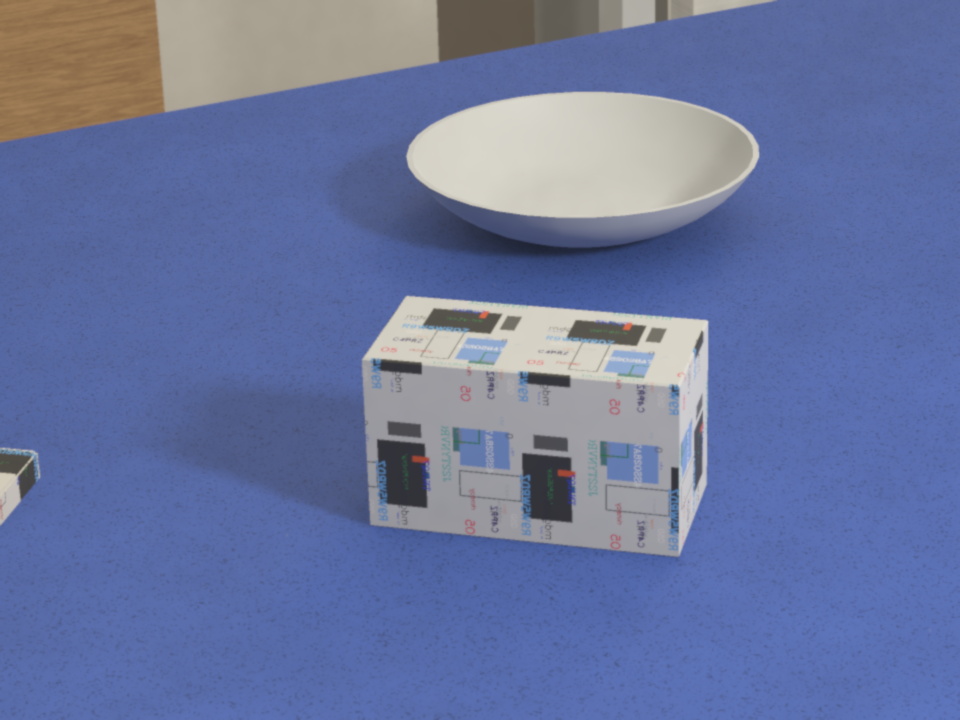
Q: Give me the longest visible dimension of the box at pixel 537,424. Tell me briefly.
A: I'd put the box at pixel 537,424 at 0.5 feet.
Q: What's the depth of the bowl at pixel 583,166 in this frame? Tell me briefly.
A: Roughly 4.6 feet from the viewpoint.
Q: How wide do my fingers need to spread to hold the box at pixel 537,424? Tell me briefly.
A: Roughly 0.3 feet.
